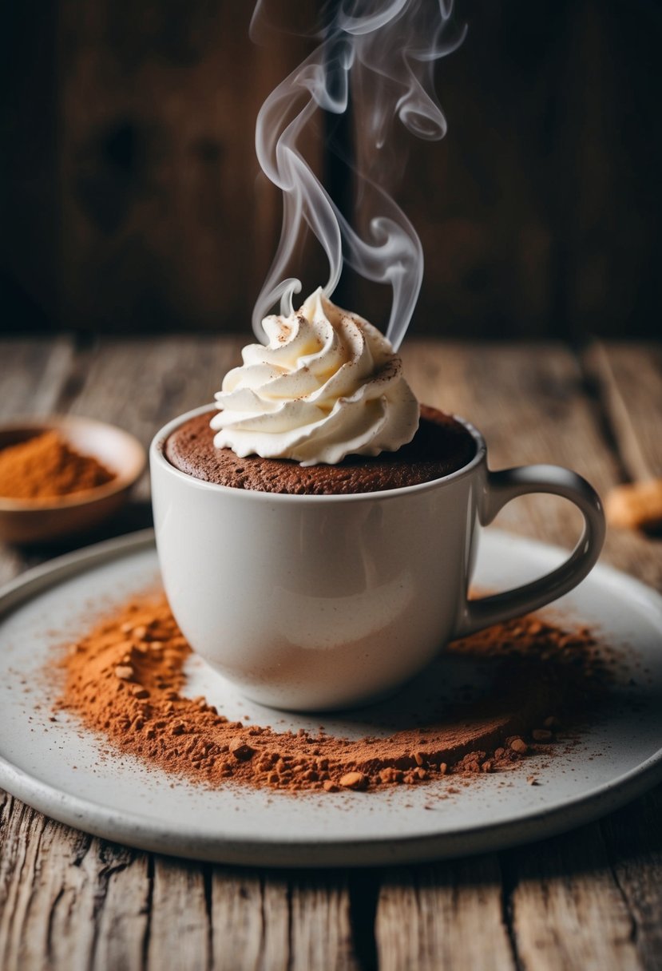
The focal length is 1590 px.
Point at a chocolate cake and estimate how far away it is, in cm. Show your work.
Position in the image: (342, 477)
Edges: (171, 463), (473, 454)
Apparent size = sqrt((473 - 171)^2 + (463 - 454)^2) = 302 px
Actual size ≈ 8.3 cm
Distance from the camera = focal length * actual size / apparent size = 1590 * 8.3 / 302 = 43.7 cm
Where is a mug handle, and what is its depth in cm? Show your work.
Position in the image: (558, 576)
Edges: (465, 636), (570, 471)
Apparent size = sqrt((570 - 465)^2 + (636 - 471)^2) = 196 px
Actual size ≈ 5.6 cm
Distance from the camera = focal length * actual size / apparent size = 1590 * 5.6 / 196 = 45.4 cm
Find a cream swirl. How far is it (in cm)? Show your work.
Position in the image: (315, 390)
Edges: (216, 404), (405, 381)
Apparent size = sqrt((405 - 216)^2 + (404 - 381)^2) = 190 px
Actual size ≈ 5.3 cm
Distance from the camera = focal length * actual size / apparent size = 1590 * 5.3 / 190 = 44.4 cm
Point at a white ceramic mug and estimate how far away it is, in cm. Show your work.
Position in the image: (341, 573)
Edges: (166, 592), (601, 546)
Apparent size = sqrt((601 - 166)^2 + (592 - 546)^2) = 437 px
Actual size ≈ 11.9 cm
Distance from the camera = focal length * actual size / apparent size = 1590 * 11.9 / 437 = 43.3 cm
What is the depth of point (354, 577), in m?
0.423
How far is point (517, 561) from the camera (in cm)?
54.7
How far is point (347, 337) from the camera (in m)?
0.458
